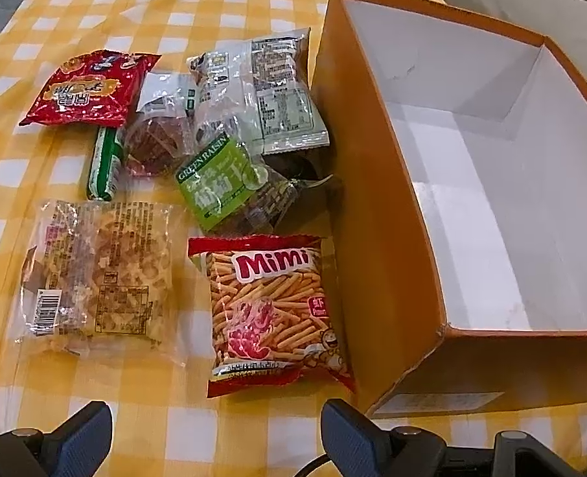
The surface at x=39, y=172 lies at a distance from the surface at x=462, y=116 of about 387 mm.
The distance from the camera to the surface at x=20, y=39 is 439 mm.
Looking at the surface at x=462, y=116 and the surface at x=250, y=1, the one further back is the surface at x=250, y=1.
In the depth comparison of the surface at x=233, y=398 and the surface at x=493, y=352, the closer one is the surface at x=493, y=352.
